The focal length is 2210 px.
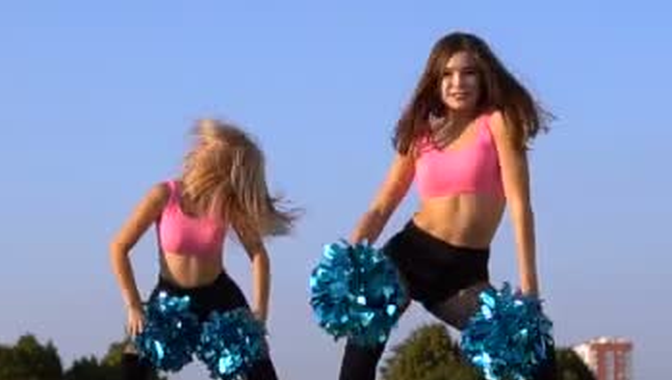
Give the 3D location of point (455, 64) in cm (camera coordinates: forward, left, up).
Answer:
(1111, -60, 63)

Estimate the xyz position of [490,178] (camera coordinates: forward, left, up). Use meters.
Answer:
(10.78, -0.75, 0.06)

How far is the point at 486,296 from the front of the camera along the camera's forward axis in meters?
10.5

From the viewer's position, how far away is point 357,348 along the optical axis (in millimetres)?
10835

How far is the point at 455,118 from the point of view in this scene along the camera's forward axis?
11.1 m

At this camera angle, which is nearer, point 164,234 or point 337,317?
point 337,317

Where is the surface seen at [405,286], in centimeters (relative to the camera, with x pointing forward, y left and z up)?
(1075, -34, -47)

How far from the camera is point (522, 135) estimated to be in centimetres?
1083

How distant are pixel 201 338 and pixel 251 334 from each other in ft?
0.93

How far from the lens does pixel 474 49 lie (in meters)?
11.2

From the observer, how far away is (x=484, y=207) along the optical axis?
10.8 meters

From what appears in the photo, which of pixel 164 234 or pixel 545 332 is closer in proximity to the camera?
pixel 545 332

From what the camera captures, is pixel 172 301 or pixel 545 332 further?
pixel 172 301

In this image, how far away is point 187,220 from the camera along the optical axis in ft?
41.4

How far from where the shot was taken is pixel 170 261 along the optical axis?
12.7m

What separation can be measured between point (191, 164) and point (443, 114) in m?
2.11

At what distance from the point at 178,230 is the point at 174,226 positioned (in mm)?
32

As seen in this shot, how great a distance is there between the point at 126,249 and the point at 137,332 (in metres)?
0.54

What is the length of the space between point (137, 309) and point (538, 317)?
303 centimetres

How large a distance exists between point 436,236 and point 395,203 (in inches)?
21.0

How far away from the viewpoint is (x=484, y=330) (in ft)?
34.2
